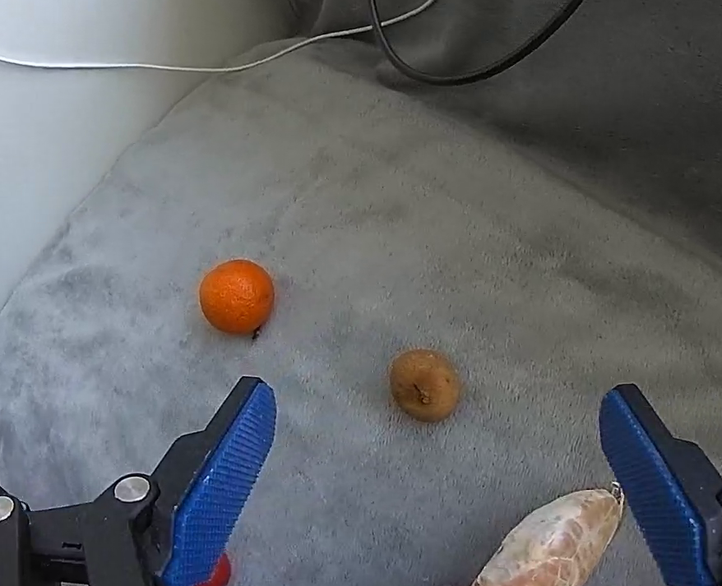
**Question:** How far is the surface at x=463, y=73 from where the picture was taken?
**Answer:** Close to 10.8 inches.

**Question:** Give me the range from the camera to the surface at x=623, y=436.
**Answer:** I'd say 3.7 inches.

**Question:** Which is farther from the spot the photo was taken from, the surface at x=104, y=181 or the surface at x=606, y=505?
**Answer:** The surface at x=104, y=181 is further away.

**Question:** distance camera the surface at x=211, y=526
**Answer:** Maybe 3.2 inches.

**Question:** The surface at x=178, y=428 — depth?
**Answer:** The surface at x=178, y=428 sits about 9.4 inches away.

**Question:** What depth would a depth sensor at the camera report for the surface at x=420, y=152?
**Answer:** Somewhere near 10.2 inches.

